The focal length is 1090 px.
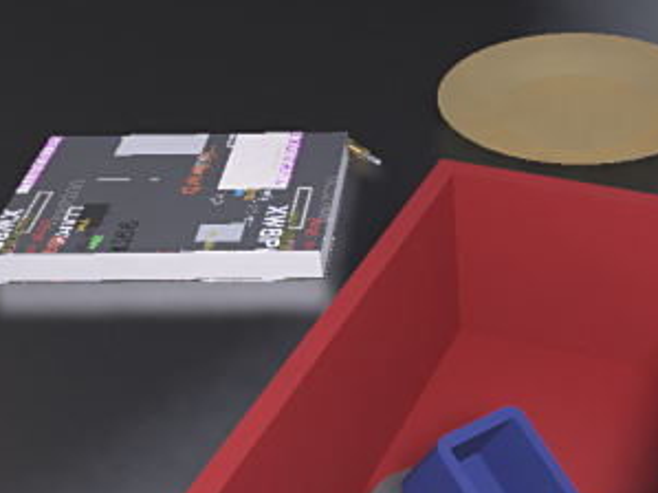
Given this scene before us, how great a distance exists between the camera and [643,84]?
94.6 cm

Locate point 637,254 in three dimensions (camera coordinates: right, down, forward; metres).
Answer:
(0.175, 0.004, 0.608)

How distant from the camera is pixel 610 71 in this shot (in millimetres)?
972

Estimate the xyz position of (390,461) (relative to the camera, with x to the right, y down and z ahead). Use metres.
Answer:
(0.035, 0.121, 0.612)

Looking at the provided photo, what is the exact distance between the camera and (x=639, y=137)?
2.873 ft

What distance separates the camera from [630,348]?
2.122ft

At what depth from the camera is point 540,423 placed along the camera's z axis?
0.622m

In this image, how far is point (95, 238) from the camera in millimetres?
793

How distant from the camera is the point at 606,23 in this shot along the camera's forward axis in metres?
1.071

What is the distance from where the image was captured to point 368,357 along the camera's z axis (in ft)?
1.866

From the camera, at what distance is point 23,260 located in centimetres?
79.2
